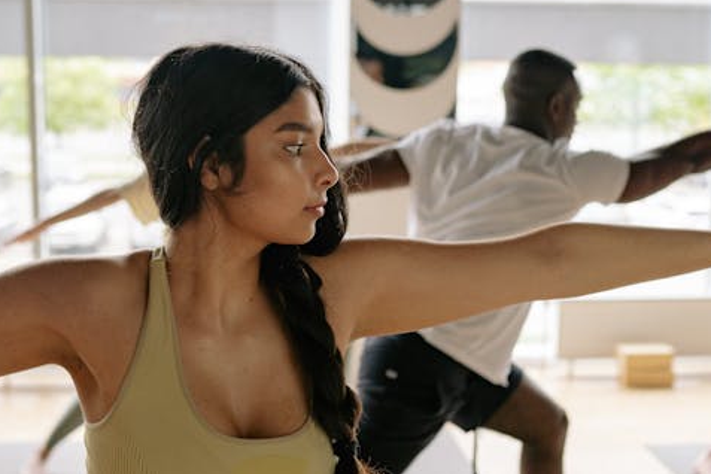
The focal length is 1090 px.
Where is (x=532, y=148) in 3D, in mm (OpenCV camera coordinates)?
(389, -195, 2392)

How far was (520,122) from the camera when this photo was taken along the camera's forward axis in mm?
2465

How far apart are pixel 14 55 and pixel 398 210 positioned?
1.78m

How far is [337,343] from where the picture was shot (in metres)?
1.27

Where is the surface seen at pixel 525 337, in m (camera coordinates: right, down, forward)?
(0.81, 0.48, 5.19)

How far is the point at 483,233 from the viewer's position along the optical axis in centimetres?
231

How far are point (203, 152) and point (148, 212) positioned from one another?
1688 mm

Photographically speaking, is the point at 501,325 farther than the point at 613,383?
No

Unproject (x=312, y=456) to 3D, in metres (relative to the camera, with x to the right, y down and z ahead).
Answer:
(-0.05, 0.24, 1.19)

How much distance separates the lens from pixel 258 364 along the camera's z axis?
1.21 meters

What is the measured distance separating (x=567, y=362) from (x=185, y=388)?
4012 mm

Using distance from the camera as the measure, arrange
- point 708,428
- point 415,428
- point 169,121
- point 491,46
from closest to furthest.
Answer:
1. point 169,121
2. point 415,428
3. point 708,428
4. point 491,46

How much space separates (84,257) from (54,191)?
3.78 metres

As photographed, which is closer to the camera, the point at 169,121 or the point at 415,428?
the point at 169,121

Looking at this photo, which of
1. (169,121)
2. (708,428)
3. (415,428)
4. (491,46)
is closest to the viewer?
(169,121)

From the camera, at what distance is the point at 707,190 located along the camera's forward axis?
527 cm

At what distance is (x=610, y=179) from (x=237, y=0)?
288 cm

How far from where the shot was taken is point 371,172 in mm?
2341

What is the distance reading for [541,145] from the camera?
241 centimetres

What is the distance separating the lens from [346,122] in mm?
4652

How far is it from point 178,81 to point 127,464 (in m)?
0.40

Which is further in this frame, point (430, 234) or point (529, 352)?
point (529, 352)

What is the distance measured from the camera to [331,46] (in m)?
4.89
